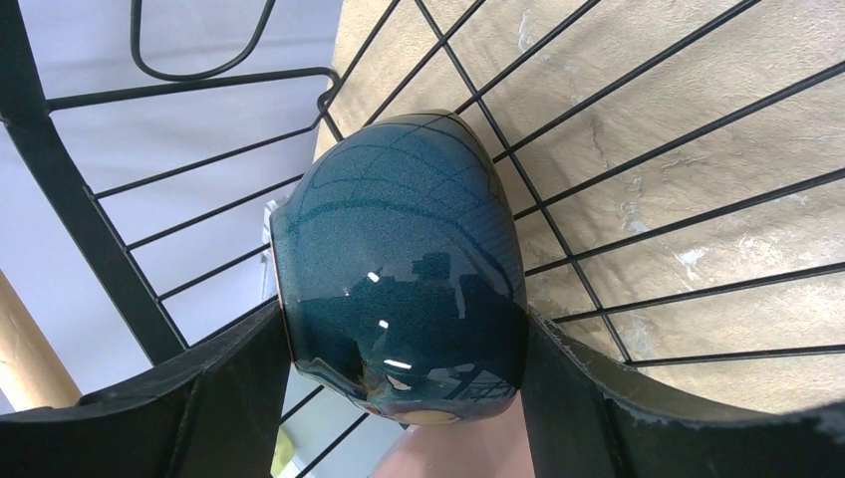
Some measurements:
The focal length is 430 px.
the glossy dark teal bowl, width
2.8 inches
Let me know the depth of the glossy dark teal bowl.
4.5 inches
